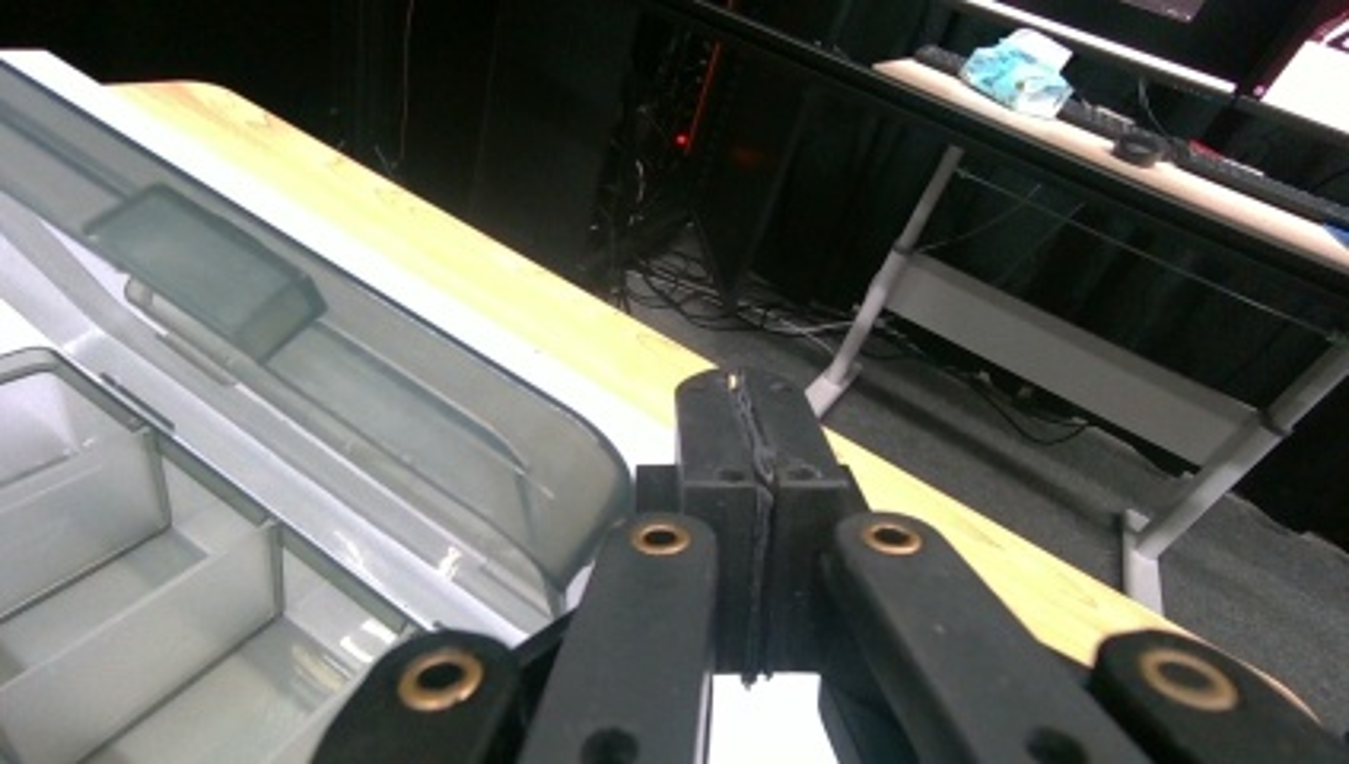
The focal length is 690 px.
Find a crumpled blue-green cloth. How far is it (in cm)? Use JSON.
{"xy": [1016, 74], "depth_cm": 101.6}
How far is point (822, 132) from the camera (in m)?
1.73
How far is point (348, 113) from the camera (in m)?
1.24
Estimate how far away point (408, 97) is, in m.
1.29
